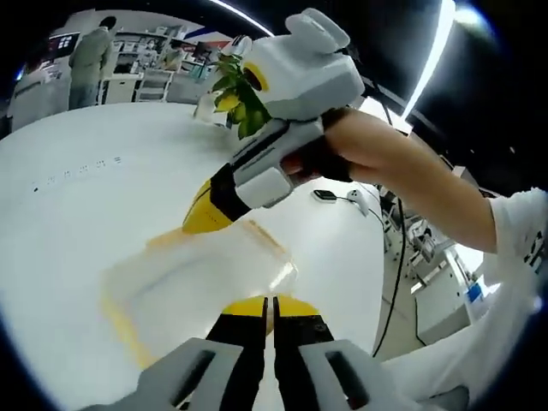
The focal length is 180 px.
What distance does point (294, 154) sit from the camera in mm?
108

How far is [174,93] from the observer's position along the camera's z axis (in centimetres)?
189.1

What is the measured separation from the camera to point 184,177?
1.095 ft

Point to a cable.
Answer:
[342, 198]

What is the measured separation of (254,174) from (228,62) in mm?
466

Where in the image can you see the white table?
(60, 197)

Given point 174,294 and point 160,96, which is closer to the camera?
point 174,294

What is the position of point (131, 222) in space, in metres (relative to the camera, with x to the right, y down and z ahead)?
(-0.198, 0.014, 0.202)

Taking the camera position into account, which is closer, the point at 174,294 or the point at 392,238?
the point at 174,294

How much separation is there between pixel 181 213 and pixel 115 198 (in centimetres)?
12.2

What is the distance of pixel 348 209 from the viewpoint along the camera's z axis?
0.63m

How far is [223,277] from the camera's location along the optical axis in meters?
0.22

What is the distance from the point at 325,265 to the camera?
0.33 m

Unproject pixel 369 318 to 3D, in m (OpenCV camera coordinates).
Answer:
(0.189, 0.201, 0.264)

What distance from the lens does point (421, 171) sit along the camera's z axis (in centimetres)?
10.1

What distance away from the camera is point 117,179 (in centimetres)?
23.7

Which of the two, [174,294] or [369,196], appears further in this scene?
[369,196]

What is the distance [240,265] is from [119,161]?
32.7cm

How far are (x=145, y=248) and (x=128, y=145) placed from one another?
0.31 metres

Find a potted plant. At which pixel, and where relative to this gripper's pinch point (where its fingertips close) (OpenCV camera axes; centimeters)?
(233,92), offset (-9.4, -36.2, 26.5)

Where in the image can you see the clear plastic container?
(192, 278)
